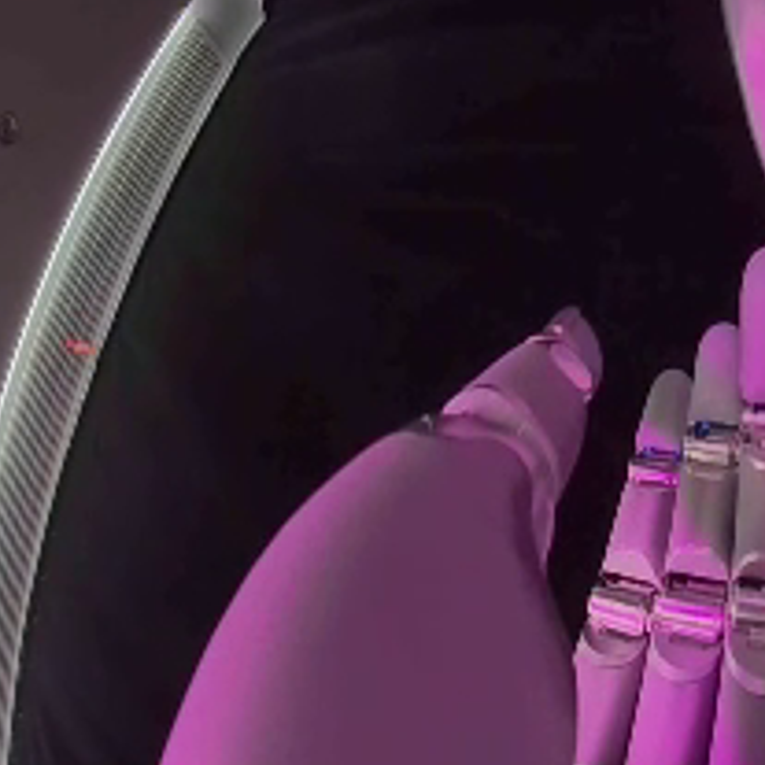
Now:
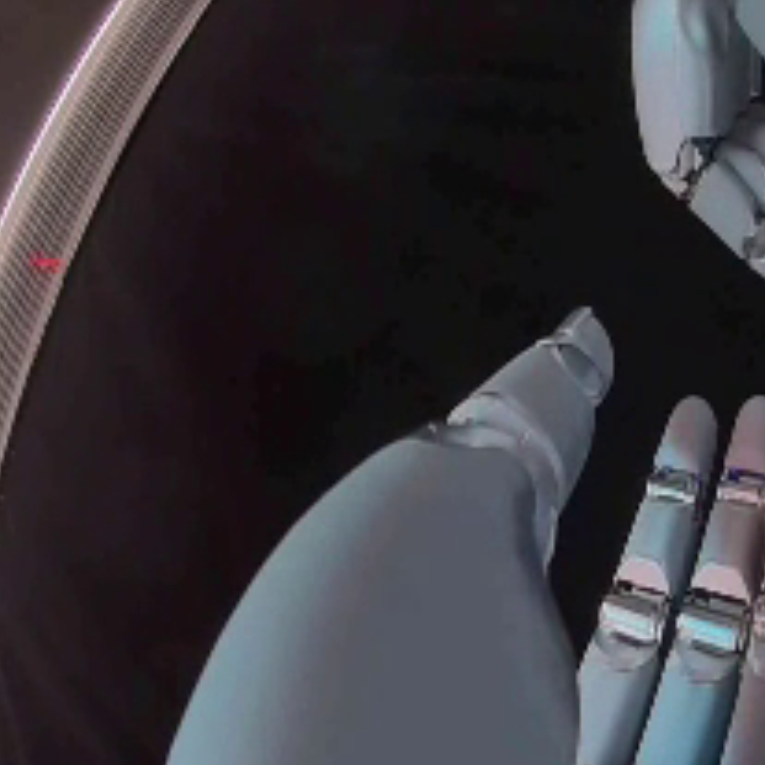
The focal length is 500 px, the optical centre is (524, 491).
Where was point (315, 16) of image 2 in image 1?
[332, 88]
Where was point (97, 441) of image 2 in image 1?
[135, 524]
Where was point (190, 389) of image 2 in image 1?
[226, 473]
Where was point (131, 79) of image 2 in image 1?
[151, 159]
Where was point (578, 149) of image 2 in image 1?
[604, 211]
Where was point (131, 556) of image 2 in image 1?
[173, 639]
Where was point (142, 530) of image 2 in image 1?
[183, 613]
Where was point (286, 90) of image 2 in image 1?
[307, 166]
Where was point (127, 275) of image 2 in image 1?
[157, 357]
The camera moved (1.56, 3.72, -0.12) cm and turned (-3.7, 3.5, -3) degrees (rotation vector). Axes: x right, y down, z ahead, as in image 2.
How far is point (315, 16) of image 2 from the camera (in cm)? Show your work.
In image 1: (332, 88)
Lens distortion: too large to triangulate
Depth by eye ≈ 79.6 cm
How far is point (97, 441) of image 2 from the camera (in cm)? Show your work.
In image 1: (135, 524)
Lens distortion: too large to triangulate
Depth by eye ≈ 73.5 cm
